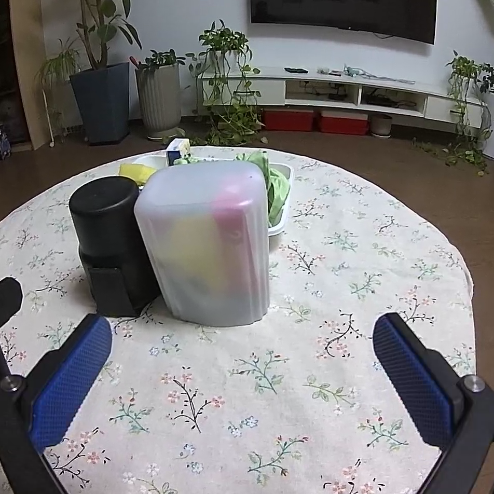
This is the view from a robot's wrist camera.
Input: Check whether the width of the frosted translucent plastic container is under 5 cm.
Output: no
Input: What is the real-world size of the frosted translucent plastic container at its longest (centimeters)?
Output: 14.8 cm
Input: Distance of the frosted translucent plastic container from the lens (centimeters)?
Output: 23.6 cm
